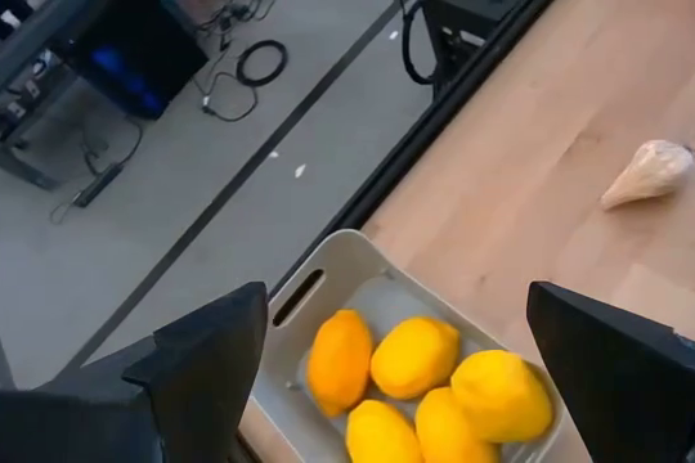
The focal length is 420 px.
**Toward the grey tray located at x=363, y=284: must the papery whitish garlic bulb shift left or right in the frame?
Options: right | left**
left

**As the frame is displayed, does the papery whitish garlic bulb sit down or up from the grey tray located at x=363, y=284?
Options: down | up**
up

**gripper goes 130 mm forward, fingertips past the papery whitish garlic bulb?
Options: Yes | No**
No

